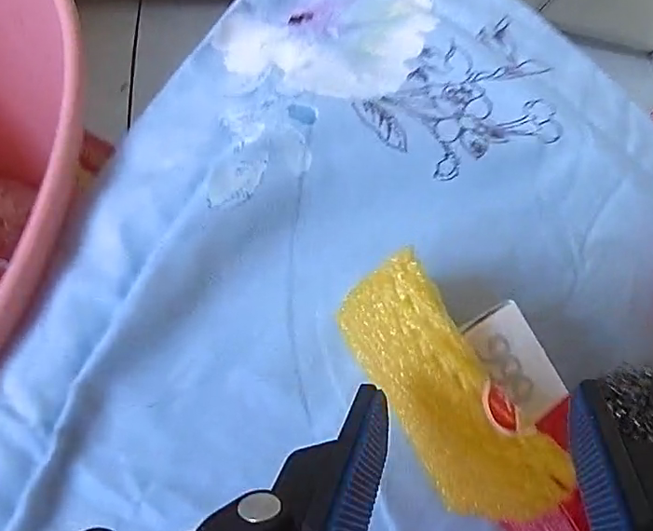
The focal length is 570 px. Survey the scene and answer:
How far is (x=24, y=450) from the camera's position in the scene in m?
0.145

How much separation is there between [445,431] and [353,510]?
0.057m

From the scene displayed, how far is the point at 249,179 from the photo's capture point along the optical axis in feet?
0.607

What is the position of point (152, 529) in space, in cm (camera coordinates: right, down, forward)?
(-5.6, 7.7, 15.4)

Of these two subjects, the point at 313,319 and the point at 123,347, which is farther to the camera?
the point at 313,319

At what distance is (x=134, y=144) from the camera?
18.5 centimetres

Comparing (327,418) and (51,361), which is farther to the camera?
(327,418)

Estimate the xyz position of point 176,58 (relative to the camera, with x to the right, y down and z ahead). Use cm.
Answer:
(-20.9, -26.3, 70.5)

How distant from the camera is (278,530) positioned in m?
0.079

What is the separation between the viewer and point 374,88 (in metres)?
0.203

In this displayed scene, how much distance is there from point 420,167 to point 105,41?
0.642 m

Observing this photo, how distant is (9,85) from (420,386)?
25.2 centimetres

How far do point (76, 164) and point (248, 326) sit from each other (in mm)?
76

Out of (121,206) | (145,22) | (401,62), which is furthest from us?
(145,22)

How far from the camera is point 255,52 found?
202mm

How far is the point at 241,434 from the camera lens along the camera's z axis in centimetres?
17.0

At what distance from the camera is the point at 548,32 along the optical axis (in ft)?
0.759

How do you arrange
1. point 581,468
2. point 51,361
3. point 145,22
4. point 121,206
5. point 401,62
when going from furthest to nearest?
1. point 145,22
2. point 401,62
3. point 121,206
4. point 51,361
5. point 581,468

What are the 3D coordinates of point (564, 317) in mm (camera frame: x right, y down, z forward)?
(91, 20, 208)

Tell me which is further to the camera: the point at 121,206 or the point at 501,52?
the point at 501,52

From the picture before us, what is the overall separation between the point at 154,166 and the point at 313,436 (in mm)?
99

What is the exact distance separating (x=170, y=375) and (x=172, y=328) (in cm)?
1.4

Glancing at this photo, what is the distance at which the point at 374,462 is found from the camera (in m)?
0.107
